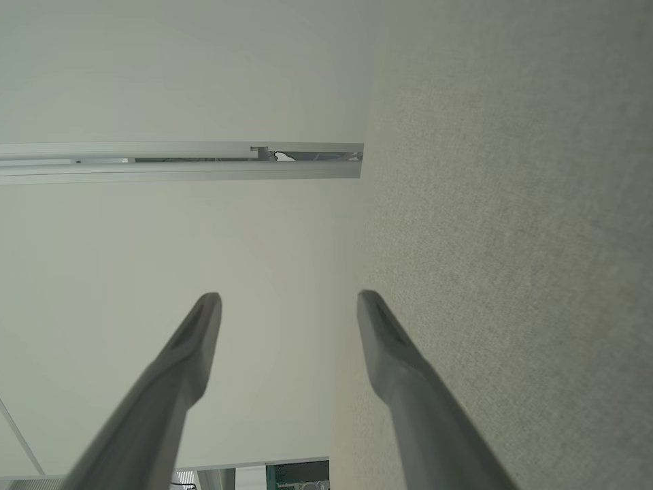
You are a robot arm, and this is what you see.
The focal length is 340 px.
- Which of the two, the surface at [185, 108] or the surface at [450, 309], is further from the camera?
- the surface at [185, 108]
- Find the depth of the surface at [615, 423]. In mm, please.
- roughly 124 mm
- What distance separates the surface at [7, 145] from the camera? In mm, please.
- roughly 523 mm
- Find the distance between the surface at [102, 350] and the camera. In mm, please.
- roughly 696 mm
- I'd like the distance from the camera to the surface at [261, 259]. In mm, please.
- roughly 695 mm
